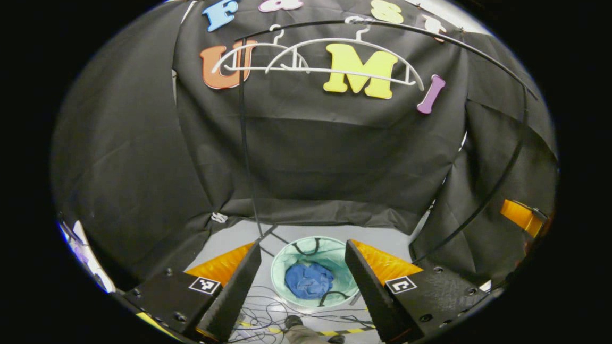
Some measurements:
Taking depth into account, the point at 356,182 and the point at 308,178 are 30.4 centimetres apart.
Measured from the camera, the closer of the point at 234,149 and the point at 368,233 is the point at 234,149.
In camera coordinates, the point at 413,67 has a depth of 55.6 centimetres.
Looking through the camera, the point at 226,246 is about 95.4 centimetres away.
